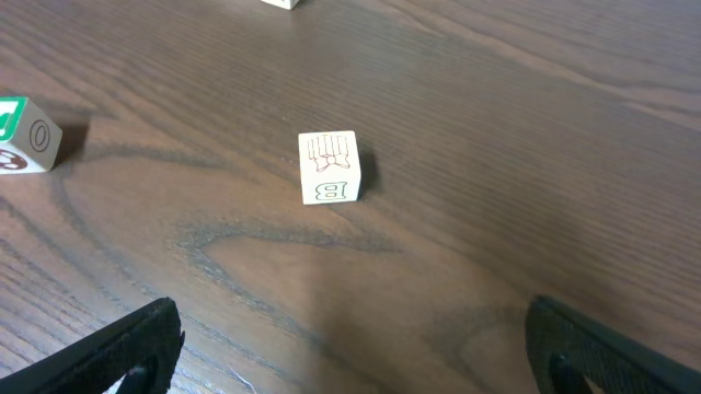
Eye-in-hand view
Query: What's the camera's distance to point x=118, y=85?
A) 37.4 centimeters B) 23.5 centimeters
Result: B) 23.5 centimeters
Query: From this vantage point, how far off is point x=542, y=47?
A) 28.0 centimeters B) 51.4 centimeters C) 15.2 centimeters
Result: A) 28.0 centimeters
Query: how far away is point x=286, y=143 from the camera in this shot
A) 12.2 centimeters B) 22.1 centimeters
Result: B) 22.1 centimeters
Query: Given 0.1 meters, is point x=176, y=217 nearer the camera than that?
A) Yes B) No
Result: B) No
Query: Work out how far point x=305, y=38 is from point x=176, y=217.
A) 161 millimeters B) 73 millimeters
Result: A) 161 millimeters
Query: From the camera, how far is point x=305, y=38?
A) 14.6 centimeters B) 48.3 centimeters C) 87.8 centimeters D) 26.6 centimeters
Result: D) 26.6 centimeters
